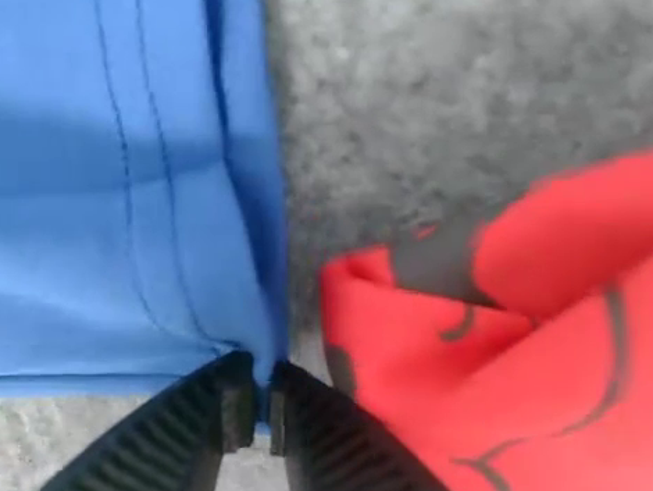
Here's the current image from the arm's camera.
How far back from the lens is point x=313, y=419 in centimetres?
11 centimetres from the camera.
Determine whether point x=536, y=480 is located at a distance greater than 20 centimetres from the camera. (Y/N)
N
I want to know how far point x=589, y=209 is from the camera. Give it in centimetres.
The depth is 10 centimetres.
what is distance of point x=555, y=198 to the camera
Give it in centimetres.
It's roughly 10 centimetres from the lens.
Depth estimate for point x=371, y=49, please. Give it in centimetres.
The camera is 11 centimetres from point x=371, y=49.
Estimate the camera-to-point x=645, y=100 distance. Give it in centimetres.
Around 11 centimetres.
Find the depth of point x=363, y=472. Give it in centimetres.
Looks like 10 centimetres.
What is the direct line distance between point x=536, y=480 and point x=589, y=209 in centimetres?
It's about 5 centimetres.
